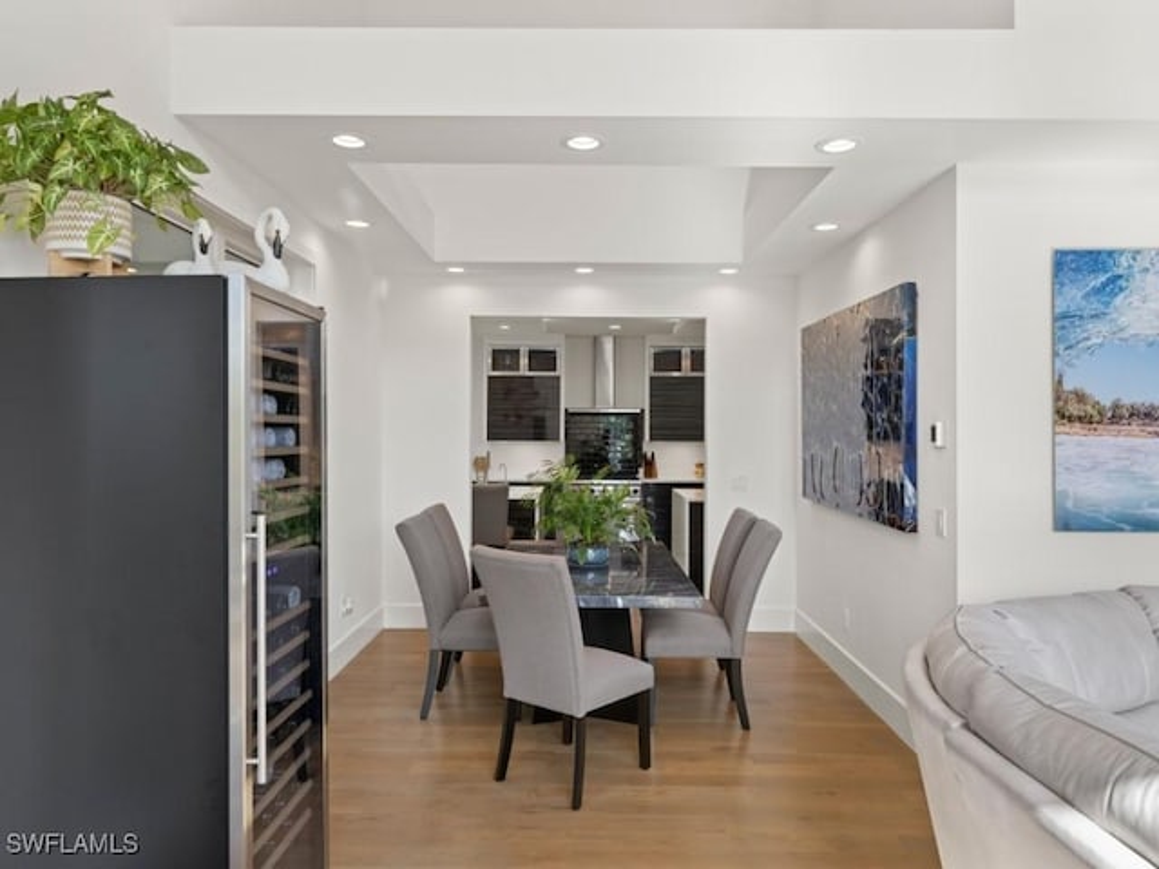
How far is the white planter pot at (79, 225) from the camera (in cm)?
170.5
